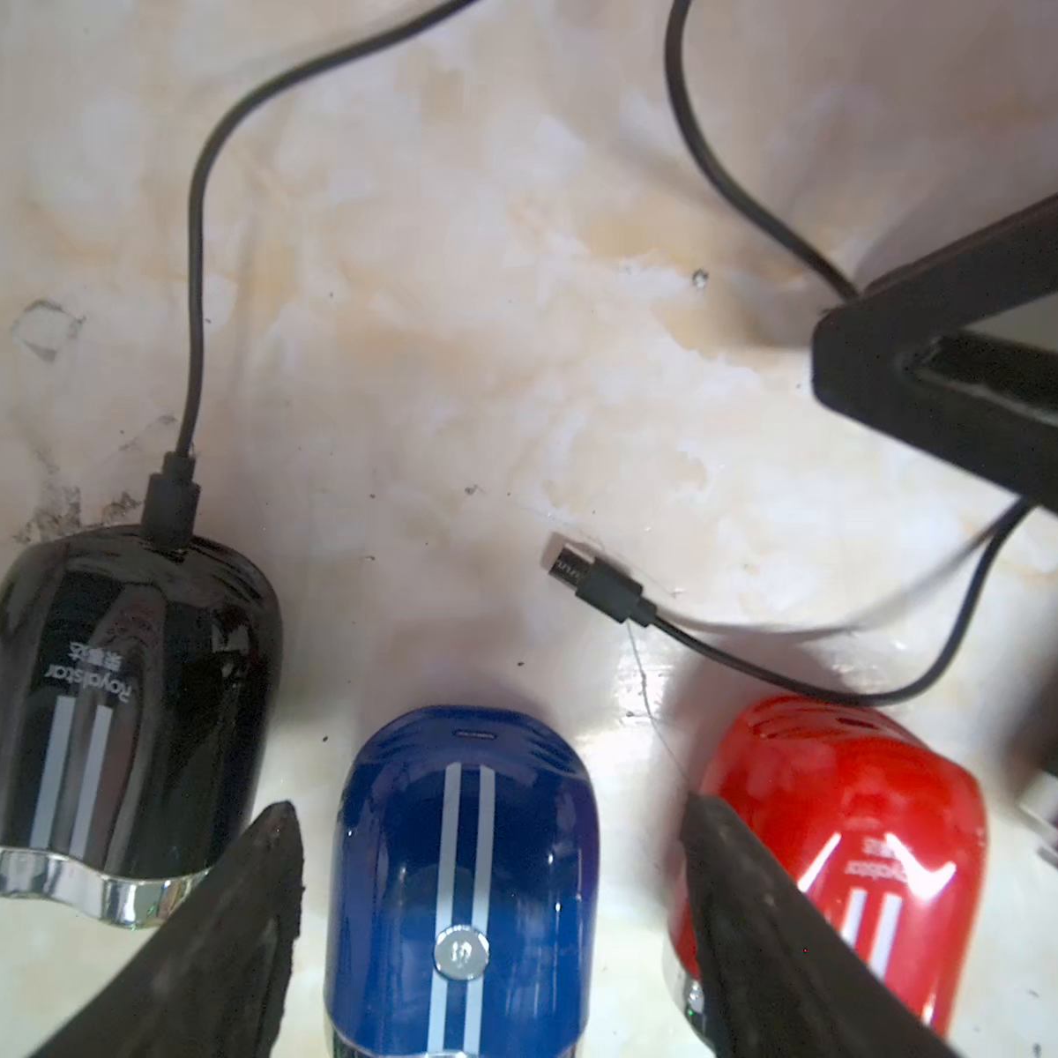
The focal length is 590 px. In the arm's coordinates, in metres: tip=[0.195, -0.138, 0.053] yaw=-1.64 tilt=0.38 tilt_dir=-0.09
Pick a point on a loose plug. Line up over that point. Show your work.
Loose plug: at (590, 584)
Where the gripper would land: (483, 790)
Error right in the image ~ 0.024 m
Error up in the image ~ 0.032 m
Image right, in the arm's axes = (cos(yaw), sin(yaw)) = (cos(-1.64), sin(-1.64)) = (-0.069, -0.998)
Image up, in the arm's axes = (-sin(yaw), cos(yaw)) = (0.998, -0.069)
Move = error right * image right + error up * image up = 0.024 * (-0.069, -0.998) + 0.032 * (0.998, -0.069) = (0.030, -0.026) m
New position = tip + move = (0.195, -0.138) + (0.030, -0.026) = (0.225, -0.164) m
Distance to move = sqrt(0.030**2 + (-0.026)**2) = 0.040 m
Already lined up (within 0.02 m)? 0.040 >= 0.02, so no
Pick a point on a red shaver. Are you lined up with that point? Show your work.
Red shaver: at (841, 826)
Where the gripper would land: (483, 790)
Error right in the image ~ 0.067 m
Error up in the image ~ -0.007 m
Image right, in the arm's axes = (cos(yaw), sin(yaw)) = (cos(-1.64), sin(-1.64)) = (-0.069, -0.998)
Image up, in the arm's axes = (-sin(yaw), cos(yaw)) = (0.998, -0.069)
Move = error right * image right + error up * image up = 0.067 * (-0.069, -0.998) + (-0.007) * (0.998, -0.069) = (-0.012, -0.066) m
New position = tip + move = (0.195, -0.138) + (-0.012, -0.066) = (0.183, -0.204) m
Distance to move = sqrt((-0.012)**2 + (-0.066)**2) = 0.067 m
Lined up (within 0.02 m)? 0.067 >= 0.02, so no
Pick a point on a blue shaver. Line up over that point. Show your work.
Blue shaver: at (463, 852)
Where the gripper would land: (483, 790)
Error right in the image ~ -0.004 m
Error up in the image ~ -0.010 m
Image right, in the arm's axes = (cos(yaw), sin(yaw)) = (cos(-1.64), sin(-1.64)) = (-0.069, -0.998)
Image up, in the arm's axes = (-sin(yaw), cos(yaw)) = (0.998, -0.069)
Move = error right * image right + error up * image up = -0.004 * (-0.069, -0.998) + (-0.010) * (0.998, -0.069) = (-0.010, 0.005) m
New position = tip + move = (0.195, -0.138) + (-0.010, 0.005) = (0.185, -0.133) m
Distance to move = sqrt((-0.010)**2 + 0.005**2) = 0.011 m
Already lined up (within 0.02 m)? 0.011 < 0.02, so yes
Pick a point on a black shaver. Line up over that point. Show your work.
Black shaver: at (118, 694)
Where the gripper would land: (483, 790)
Error right in the image ~ -0.066 m
Error up in the image ~ 0.018 m
Image right, in the arm's axes = (cos(yaw), sin(yaw)) = (cos(-1.64), sin(-1.64)) = (-0.069, -0.998)
Image up, in the arm's axes = (-sin(yaw), cos(yaw)) = (0.998, -0.069)
Move = error right * image right + error up * image up = -0.066 * (-0.069, -0.998) + 0.018 * (0.998, -0.069) = (0.023, 0.065) m
New position = tip + move = (0.195, -0.138) + (0.023, 0.065) = (0.218, -0.073) m
Distance to move = sqrt(0.023**2 + 0.065**2) = 0.069 m
Already lined up (within 0.02 m)? 0.069 >= 0.02, so no
